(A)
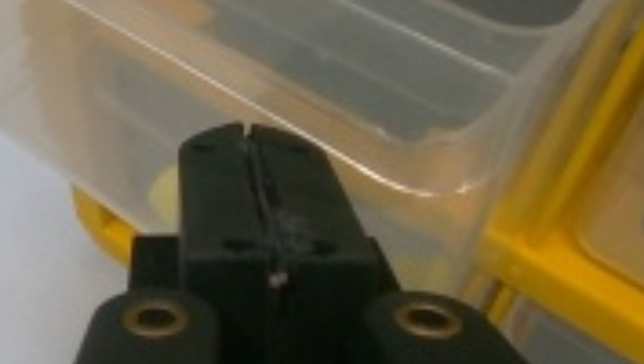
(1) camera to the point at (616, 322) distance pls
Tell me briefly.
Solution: Depth: 15.9 centimetres.
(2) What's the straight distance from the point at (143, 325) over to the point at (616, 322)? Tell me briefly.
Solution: Best guess: 11.3 centimetres.
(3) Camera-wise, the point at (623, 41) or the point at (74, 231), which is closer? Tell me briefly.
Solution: The point at (623, 41) is nearer the lens.
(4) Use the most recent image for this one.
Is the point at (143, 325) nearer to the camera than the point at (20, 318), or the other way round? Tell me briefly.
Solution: That's the point at (143, 325).
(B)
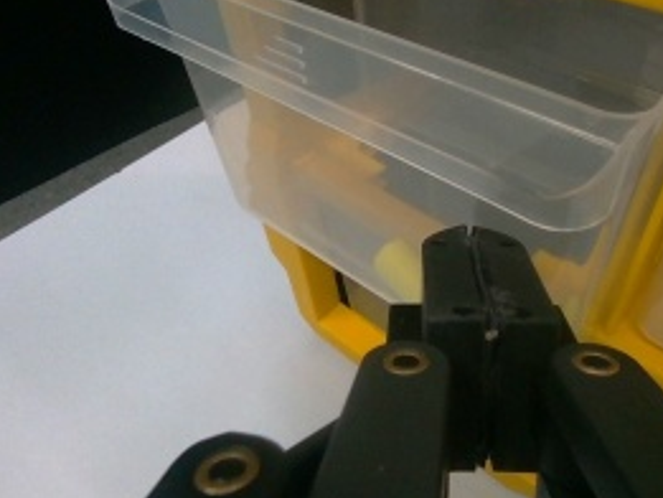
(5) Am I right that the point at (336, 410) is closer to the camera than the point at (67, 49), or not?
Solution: yes
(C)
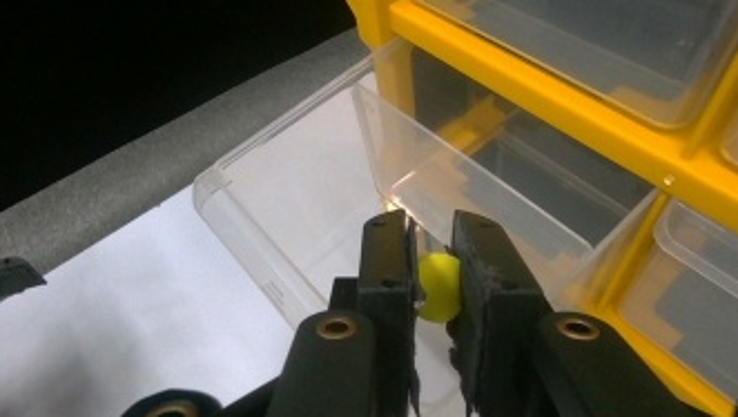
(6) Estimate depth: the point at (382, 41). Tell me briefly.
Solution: It's roughly 20.3 centimetres from the lens.
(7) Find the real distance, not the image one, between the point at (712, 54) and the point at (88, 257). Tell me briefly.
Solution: Around 45.4 centimetres, point to point.
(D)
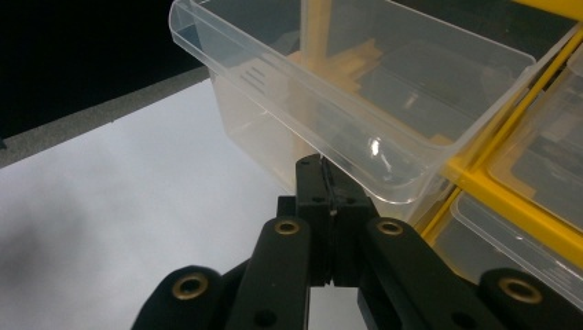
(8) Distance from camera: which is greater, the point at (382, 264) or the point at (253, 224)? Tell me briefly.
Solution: The point at (253, 224) sits farther back.
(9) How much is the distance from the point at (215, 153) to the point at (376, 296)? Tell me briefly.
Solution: I get 28.7 centimetres.
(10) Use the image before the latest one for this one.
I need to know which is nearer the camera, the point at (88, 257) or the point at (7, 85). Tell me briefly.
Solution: The point at (88, 257), by the look of it.
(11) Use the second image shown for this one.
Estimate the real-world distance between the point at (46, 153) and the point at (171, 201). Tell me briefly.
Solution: roughly 99.1 centimetres
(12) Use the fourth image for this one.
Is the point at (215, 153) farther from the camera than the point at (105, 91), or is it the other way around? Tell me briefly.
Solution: Farther: the point at (105, 91)
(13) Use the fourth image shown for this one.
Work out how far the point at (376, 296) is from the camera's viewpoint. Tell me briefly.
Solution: It's about 7.0 centimetres away.
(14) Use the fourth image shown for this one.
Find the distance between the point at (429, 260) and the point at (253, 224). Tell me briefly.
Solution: About 22.8 centimetres, straight-line.
